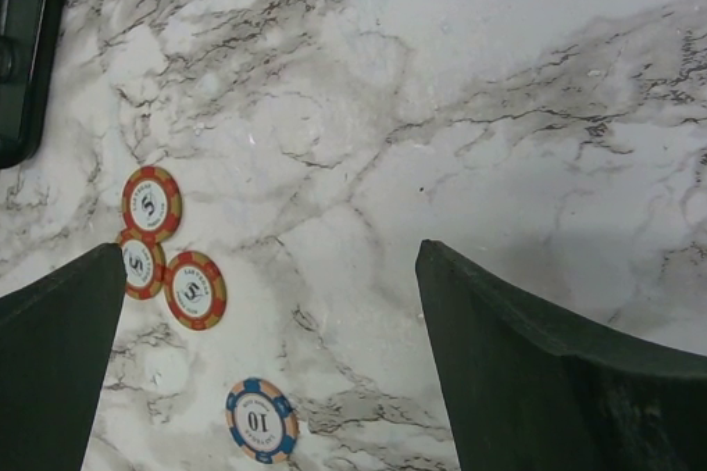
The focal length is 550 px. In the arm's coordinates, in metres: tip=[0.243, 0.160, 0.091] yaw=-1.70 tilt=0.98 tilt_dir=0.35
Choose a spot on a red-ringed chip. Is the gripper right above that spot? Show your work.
Red-ringed chip: at (195, 281)
Going straight down, the gripper lands at: (390, 225)
Gap right in the picture ≈ -0.104 m
Gap up in the picture ≈ -0.034 m
Picture right, in the arm's axes = (cos(yaw), sin(yaw)) = (cos(-1.70), sin(-1.70)) = (-0.129, -0.992)
Picture up, in the arm's axes = (-sin(yaw), cos(yaw)) = (0.992, -0.129)
Move = gap right × picture right + gap up × picture up = -0.104 × (-0.129, -0.992) + (-0.034) × (0.992, -0.129) = (-0.020, 0.108) m
Target = tip + move = (0.243, 0.160) + (-0.020, 0.108) = (0.223, 0.268) m
Distance to move = √((-0.020)² + 0.108²) = 0.110 m
Lined up (within 0.02 m)? 0.110 ≥ 0.02, so no
